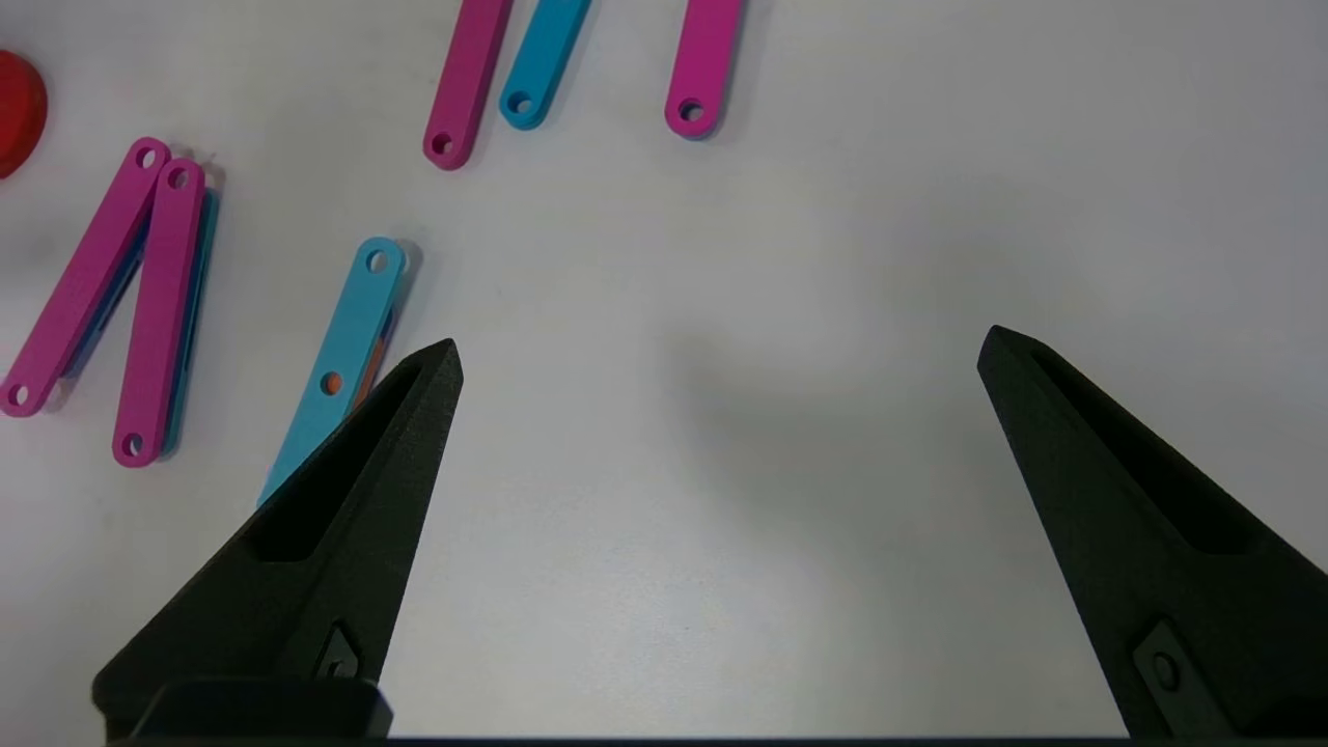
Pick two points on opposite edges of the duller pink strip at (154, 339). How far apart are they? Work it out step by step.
Actual size ≈ 12.8 cm
Endpoints: (134, 466), (185, 159)
Size in pixels = √((185 − 134)² + (466 − 159)²) = 311 px
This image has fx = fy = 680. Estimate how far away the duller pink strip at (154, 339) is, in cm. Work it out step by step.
Depth = focal length × actual size ÷ size in pixels = 680 × 12.8 ÷ 311 = 28.0 cm
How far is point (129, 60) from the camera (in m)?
0.310
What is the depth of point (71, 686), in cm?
26.7
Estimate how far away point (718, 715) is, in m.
0.227
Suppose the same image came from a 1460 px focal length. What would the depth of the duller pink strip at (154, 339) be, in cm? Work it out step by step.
Depth = focal length × actual size ÷ size in pixels = 1460 × 12.8 ÷ 311 = 60.1 cm
